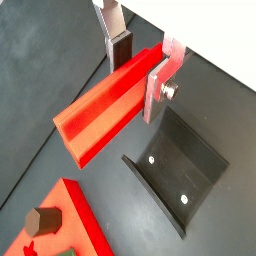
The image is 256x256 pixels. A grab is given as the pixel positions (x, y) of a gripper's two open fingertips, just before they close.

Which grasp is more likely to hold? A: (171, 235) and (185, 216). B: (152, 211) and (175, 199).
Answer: B

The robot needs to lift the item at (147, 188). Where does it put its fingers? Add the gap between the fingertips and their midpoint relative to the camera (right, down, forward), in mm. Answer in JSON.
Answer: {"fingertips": [[148, 202], [160, 185]], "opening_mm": 29, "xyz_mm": [50, 82, 263]}

